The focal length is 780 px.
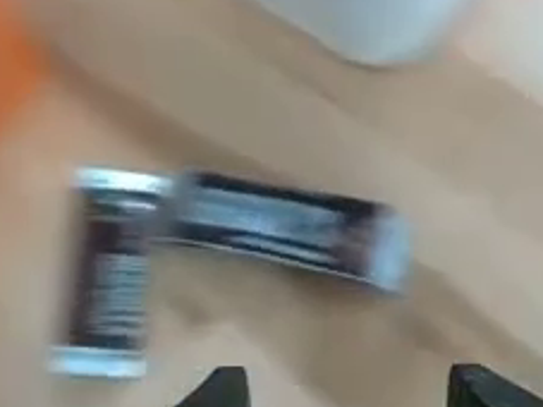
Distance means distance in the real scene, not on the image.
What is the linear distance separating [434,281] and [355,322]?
3.1cm

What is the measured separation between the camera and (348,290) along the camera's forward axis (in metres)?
0.270

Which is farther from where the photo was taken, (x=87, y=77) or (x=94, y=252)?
(x=87, y=77)

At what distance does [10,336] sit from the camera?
28.7 centimetres

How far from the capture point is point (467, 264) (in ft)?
0.871

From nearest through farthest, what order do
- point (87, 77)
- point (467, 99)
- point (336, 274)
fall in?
1. point (336, 274)
2. point (467, 99)
3. point (87, 77)

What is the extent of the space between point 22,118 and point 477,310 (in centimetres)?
19.1

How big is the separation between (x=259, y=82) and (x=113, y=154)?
0.062 m

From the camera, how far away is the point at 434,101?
0.287m

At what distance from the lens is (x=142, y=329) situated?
0.276 meters

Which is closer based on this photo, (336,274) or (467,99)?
(336,274)

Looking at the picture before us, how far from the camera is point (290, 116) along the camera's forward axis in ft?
0.971

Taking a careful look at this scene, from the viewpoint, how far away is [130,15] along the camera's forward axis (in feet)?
1.061

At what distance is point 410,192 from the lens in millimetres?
278

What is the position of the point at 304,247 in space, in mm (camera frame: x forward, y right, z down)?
(264, 12, 15)

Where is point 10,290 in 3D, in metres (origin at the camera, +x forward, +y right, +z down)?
(0.293, -0.098, 0.033)

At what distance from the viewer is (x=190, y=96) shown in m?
0.306

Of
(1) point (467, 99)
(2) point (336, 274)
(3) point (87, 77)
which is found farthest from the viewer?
(3) point (87, 77)

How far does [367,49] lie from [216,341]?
116 millimetres

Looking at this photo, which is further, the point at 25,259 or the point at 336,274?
the point at 25,259

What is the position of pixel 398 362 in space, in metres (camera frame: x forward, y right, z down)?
(0.259, 0.043, 0.054)

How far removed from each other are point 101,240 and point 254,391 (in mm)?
77

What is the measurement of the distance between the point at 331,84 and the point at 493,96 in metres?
0.060
